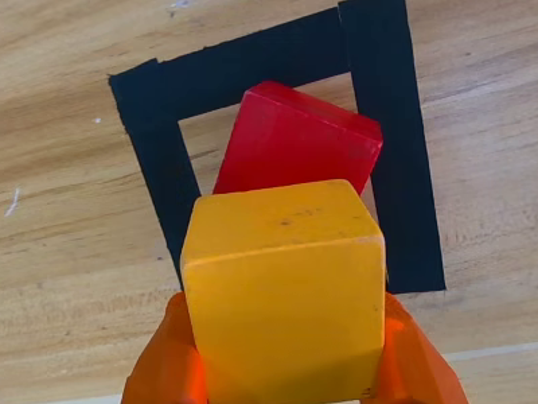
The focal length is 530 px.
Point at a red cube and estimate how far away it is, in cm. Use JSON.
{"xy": [296, 147], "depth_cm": 14.5}
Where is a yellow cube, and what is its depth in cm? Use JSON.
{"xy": [283, 290], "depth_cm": 11.2}
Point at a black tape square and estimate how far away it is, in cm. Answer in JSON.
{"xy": [144, 107], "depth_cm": 18.8}
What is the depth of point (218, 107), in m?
0.18
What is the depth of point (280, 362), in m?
0.12
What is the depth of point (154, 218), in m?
0.20
